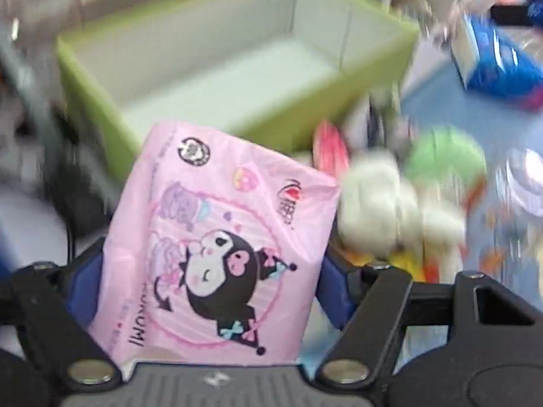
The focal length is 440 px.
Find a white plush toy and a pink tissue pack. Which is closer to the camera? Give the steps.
White plush toy: at (382, 214), depth ≈ 26.4 cm
Pink tissue pack: at (214, 245), depth ≈ 12.0 cm
Compare the depths: 12.0 < 26.4
Answer: pink tissue pack
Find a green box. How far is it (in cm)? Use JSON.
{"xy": [263, 56], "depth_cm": 45.4}
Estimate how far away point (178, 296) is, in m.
0.12
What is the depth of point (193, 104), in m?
0.40
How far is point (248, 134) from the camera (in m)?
0.27
